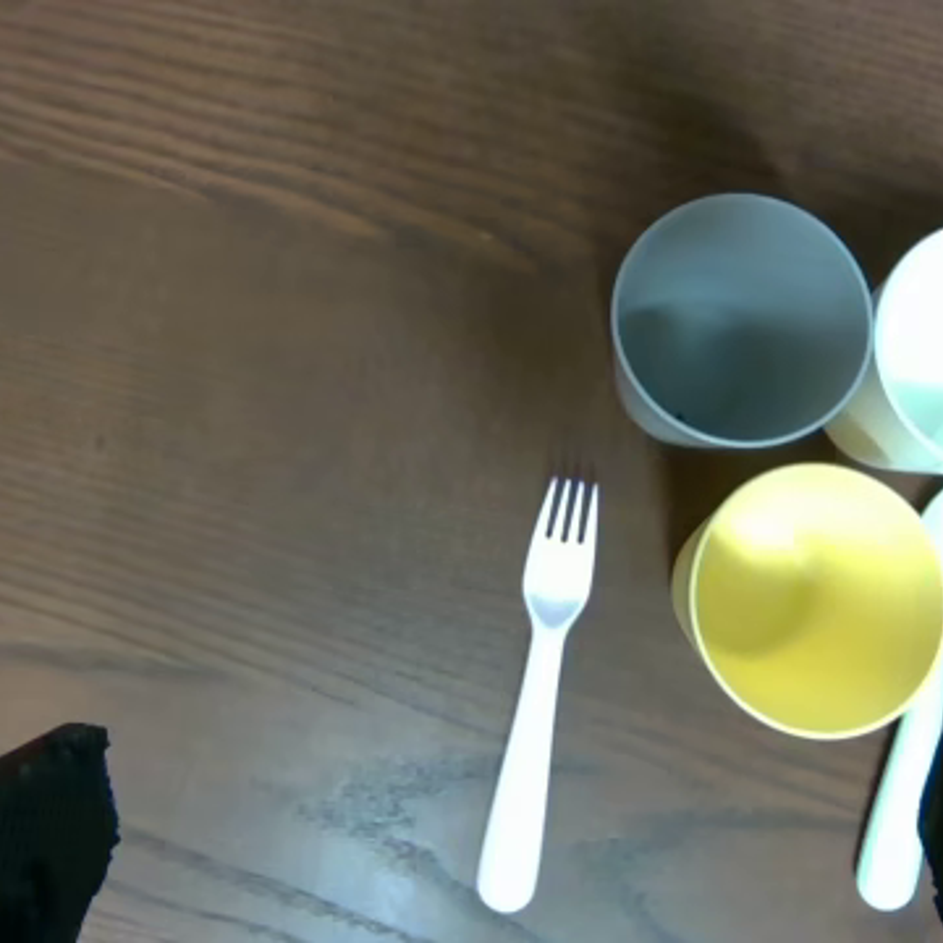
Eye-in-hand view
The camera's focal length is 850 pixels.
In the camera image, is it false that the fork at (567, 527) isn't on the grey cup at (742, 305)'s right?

No.

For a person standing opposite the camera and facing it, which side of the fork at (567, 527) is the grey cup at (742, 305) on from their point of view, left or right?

Left.

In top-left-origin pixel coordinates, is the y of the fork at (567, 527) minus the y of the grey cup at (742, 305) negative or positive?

Positive.

